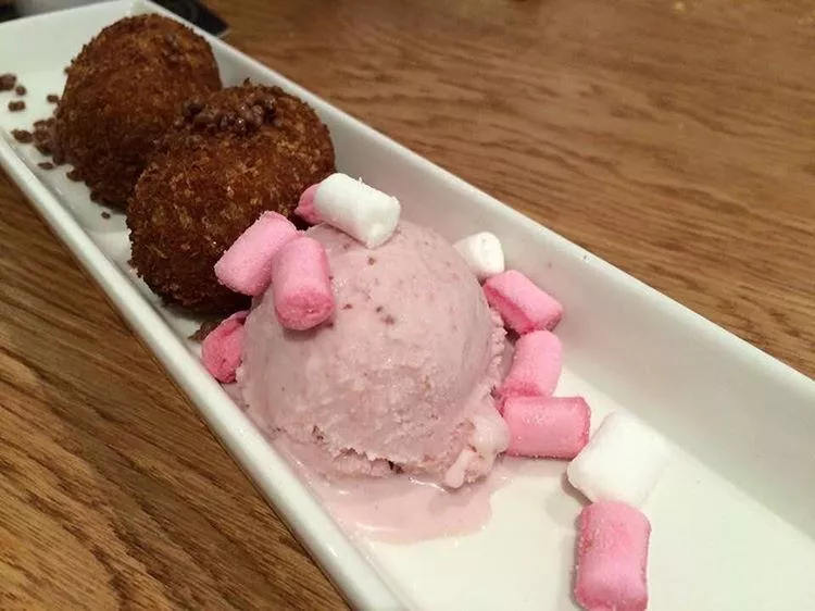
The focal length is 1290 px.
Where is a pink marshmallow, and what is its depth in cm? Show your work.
Pixel: (302, 285)
Edges: (300, 237), (303, 329)
Apparent size = √((303 − 300)² + (329 − 237)²) = 92 px
Real size ≈ 1.6 cm
Distance from the camera = focal length × real size / apparent size = 1290 × 1.6 / 92 = 22.4 cm
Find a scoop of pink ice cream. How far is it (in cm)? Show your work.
Pixel: (384, 364)
Edges: (240, 386), (503, 345)
Apparent size = √((503 − 240)² + (386 − 345)²) = 266 px
Real size ≈ 4.9 cm
Distance from the camera = focal length × real size / apparent size = 1290 × 4.9 / 266 = 23.8 cm
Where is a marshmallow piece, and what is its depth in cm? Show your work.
Pixel: (619, 461)
Edges: (578, 489), (657, 435)
Apparent size = √((657 − 578)² + (489 − 435)²) = 96 px
Real size ≈ 1.7 cm
Distance from the camera = focal length × real size / apparent size = 1290 × 1.7 / 96 = 22.8 cm
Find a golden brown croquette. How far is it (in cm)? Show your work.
Pixel: (221, 187)
Edges: (147, 283), (292, 96)
Apparent size = √((292 − 147)² + (283 − 96)²) = 237 px
Real size ≈ 4.8 cm
Distance from the camera = focal length × real size / apparent size = 1290 × 4.8 / 237 = 26.1 cm
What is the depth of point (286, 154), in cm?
26.3
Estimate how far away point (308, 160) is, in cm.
26.6
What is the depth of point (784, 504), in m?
0.23
